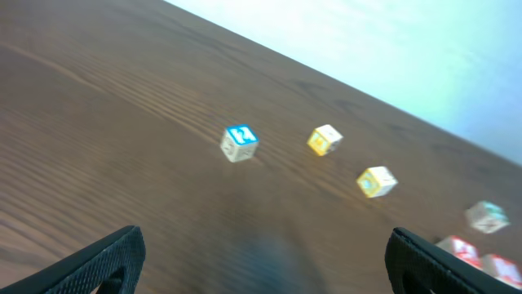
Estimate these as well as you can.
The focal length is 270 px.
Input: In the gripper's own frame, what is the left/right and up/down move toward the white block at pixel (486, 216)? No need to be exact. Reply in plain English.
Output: To center the white block at pixel (486, 216) on the tool axis, the gripper moves 31 centimeters to the right and 18 centimeters down.
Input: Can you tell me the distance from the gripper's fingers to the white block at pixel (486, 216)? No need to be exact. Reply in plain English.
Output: The white block at pixel (486, 216) lies roughly 42 centimeters from the fingertips.
